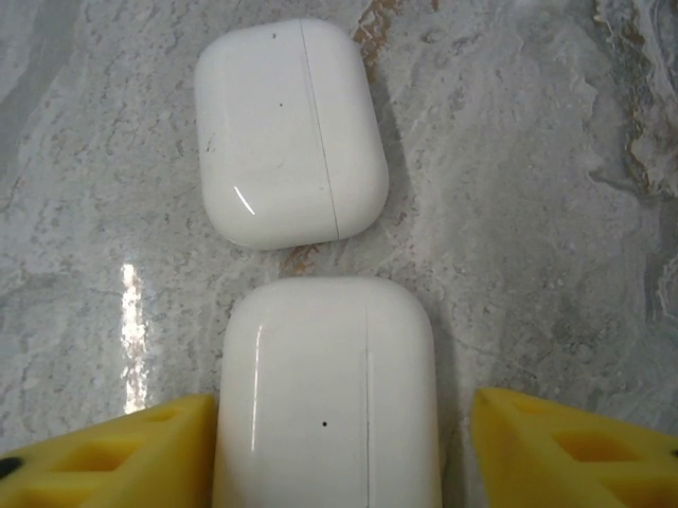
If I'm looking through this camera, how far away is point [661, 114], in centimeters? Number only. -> 11.9
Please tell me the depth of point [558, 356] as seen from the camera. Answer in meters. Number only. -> 0.100
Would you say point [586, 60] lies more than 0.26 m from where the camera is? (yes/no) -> no
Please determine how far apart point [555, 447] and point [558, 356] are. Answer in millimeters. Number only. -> 40
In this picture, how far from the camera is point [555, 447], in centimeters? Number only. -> 6.5
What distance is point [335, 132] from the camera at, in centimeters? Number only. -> 9.5
